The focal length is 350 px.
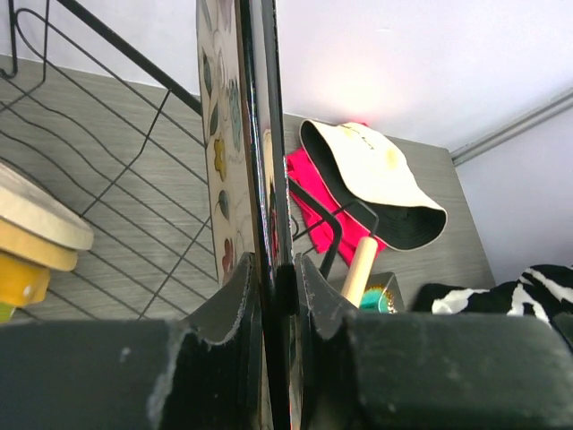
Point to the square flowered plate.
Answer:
(222, 134)

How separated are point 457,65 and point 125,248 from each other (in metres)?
0.59

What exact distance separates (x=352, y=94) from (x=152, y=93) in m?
0.33

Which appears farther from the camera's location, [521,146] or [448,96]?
[521,146]

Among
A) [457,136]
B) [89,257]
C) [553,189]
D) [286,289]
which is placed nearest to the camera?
[286,289]

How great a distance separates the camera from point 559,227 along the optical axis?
745 millimetres

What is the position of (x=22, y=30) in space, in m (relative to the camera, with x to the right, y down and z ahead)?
(-0.296, -0.208, 0.390)

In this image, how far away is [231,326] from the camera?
0.238 ft

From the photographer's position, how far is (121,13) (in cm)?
39.3

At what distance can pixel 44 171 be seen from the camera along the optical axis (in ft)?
1.27

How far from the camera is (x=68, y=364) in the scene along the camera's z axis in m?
0.03

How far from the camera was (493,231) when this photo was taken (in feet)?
2.81

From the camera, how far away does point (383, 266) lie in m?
0.63

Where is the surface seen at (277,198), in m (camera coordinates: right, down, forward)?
(-0.003, -0.006, 0.116)

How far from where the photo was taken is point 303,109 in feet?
2.08

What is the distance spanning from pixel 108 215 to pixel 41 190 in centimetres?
7.1

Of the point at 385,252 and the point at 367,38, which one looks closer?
the point at 367,38

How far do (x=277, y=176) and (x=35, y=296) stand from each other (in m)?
0.24
